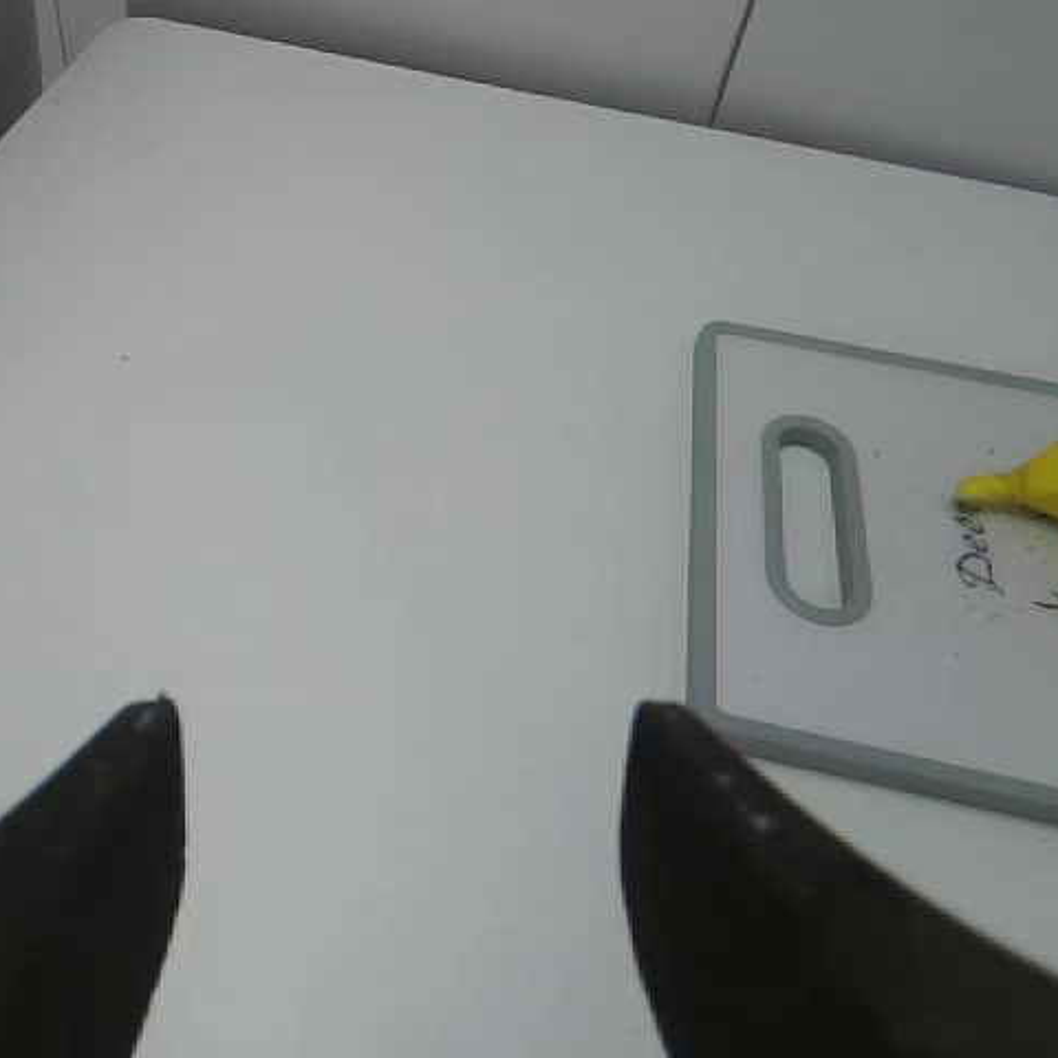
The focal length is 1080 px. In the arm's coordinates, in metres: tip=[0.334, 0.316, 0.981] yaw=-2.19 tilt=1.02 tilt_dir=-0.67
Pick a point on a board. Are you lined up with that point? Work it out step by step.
Board: pixel (918, 671)
Where the gripper would land if lowered straight down: below the picture
Gap right in the picture ≈ 0.216 m
Gap up in the picture ≈ 0.152 m
Picture right, in the arm's axes = (cos(yaw), sin(yaw)) = (cos(-2.19), sin(-2.19)) = (-0.580, -0.814)
Picture up, in the arm's axes = (-sin(yaw), cos(yaw)) = (0.814, -0.580)
Move = gap right × picture right + gap up × picture up = 0.216 × (-0.580, -0.814) + 0.152 × (0.814, -0.580) = (-0.002, -0.264) m
New position = tip + move = (0.334, 0.316) + (-0.002, -0.264) = (0.332, 0.052) m
Length of the move = √((-0.002)² + (-0.264)²) = 0.264 m
Lined up (within 0.02 m)? 0.264 ≥ 0.02, so no
